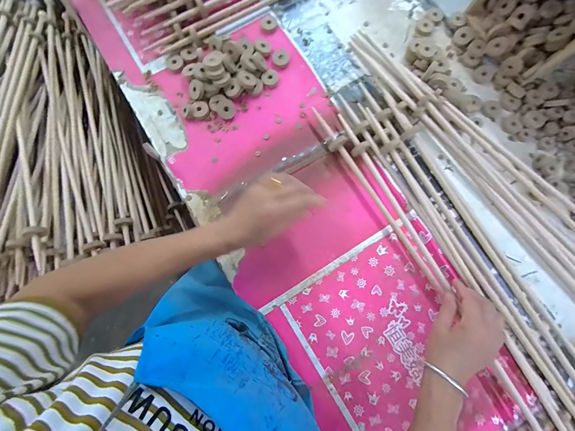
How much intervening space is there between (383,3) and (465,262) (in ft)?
1.844

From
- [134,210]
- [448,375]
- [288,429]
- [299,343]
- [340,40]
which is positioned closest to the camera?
[288,429]

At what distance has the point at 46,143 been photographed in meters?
0.563

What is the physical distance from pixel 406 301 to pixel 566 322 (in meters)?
0.267

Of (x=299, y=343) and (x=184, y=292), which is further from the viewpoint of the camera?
(x=184, y=292)

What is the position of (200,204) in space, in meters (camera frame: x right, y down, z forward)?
(-0.159, -0.019, 0.460)

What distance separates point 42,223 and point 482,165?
0.874 meters

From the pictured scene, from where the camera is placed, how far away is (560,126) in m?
0.485

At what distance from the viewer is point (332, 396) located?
0.404 metres

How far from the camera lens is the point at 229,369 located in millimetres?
270

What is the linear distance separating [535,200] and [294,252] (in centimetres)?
45.7

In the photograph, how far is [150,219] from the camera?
60.9cm

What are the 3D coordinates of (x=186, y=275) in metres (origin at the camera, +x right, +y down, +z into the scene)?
(-0.208, 0.124, 0.517)

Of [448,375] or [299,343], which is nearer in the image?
[448,375]

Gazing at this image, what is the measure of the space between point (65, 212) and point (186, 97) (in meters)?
0.358

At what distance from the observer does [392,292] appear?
1.432ft

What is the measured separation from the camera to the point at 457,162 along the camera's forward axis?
479mm

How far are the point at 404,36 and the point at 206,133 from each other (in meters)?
0.464

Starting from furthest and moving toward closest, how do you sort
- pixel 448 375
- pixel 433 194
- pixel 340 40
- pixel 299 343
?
pixel 340 40, pixel 433 194, pixel 299 343, pixel 448 375

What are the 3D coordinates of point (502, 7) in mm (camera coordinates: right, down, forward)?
(427, -414, 497)

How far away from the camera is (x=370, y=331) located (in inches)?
16.63

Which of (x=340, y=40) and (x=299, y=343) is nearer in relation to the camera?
(x=299, y=343)

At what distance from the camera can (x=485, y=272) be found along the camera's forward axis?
0.436 m
